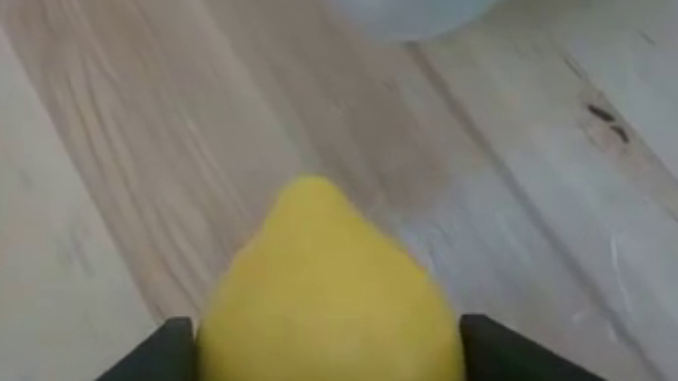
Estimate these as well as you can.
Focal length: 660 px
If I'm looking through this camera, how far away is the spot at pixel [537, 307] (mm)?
The spot at pixel [537, 307] lies at roughly 133 millimeters from the camera.
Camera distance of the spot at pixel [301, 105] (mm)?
The estimated depth of the spot at pixel [301, 105] from the camera is 145 millimeters.
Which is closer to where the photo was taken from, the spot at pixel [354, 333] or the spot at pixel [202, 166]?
When the spot at pixel [354, 333] and the spot at pixel [202, 166] are compared by distance to the camera, the closer is the spot at pixel [354, 333].
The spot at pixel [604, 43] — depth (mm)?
The distance from the camera to the spot at pixel [604, 43] is 150 millimeters.
